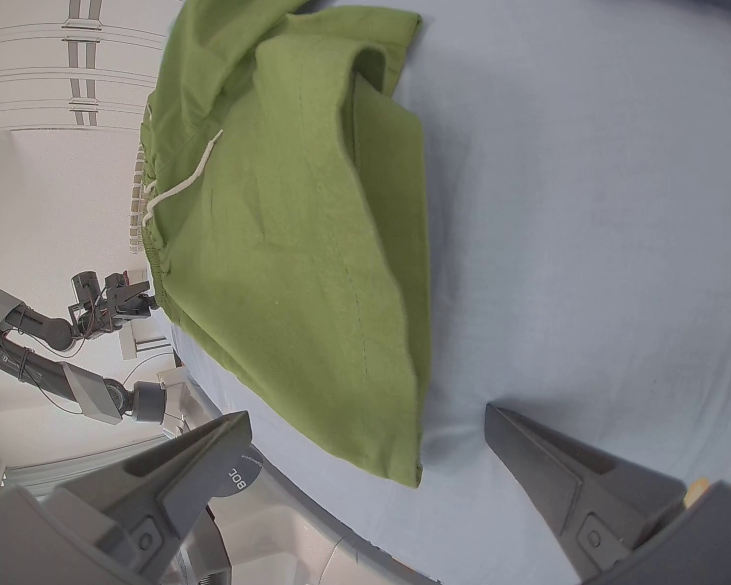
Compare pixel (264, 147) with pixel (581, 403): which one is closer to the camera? pixel (581, 403)
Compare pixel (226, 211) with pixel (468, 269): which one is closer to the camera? pixel (468, 269)
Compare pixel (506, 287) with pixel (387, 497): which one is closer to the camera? pixel (506, 287)
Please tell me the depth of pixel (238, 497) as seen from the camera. approx. 7.8 in
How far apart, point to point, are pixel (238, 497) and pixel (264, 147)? approx. 12.3 in
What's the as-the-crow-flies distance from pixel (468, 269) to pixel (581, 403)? approx. 2.1 in
